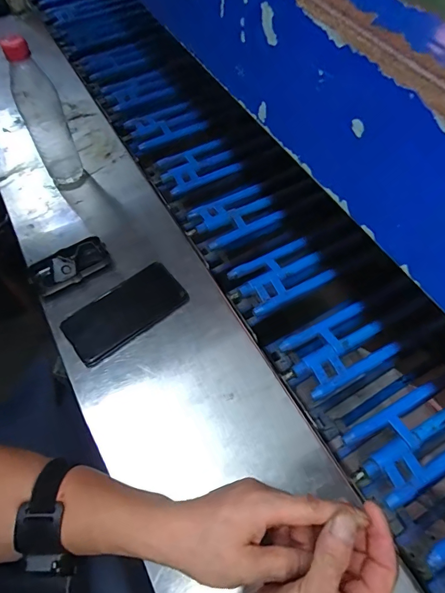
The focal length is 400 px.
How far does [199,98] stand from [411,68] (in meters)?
0.822

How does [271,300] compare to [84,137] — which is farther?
[84,137]

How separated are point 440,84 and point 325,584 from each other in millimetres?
299

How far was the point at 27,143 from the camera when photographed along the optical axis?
27.82 inches

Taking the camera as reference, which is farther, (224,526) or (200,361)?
(200,361)

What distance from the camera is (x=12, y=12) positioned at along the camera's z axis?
0.934 metres

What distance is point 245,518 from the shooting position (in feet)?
0.994

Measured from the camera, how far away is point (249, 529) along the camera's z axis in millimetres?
300

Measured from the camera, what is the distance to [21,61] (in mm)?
495

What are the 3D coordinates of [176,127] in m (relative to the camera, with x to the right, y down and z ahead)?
(-0.096, -0.356, 0.819)

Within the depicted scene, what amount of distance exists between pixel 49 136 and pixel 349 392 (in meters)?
0.668

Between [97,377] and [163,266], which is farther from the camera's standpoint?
[163,266]

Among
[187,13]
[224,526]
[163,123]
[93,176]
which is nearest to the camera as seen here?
[187,13]

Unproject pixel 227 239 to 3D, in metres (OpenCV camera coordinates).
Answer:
(0.008, -0.094, 0.658)

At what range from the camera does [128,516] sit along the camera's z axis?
317 millimetres

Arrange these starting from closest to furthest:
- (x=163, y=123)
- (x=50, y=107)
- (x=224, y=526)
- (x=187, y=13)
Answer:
(x=187, y=13) → (x=224, y=526) → (x=50, y=107) → (x=163, y=123)

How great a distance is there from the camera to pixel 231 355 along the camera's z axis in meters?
0.516

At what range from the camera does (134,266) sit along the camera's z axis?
0.577 meters

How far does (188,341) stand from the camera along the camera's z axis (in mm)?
524

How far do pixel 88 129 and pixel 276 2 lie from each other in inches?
25.76

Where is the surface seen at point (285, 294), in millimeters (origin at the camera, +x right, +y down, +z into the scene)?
(95, -3, 597)

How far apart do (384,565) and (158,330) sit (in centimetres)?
34.2

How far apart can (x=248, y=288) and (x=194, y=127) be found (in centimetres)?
39.2
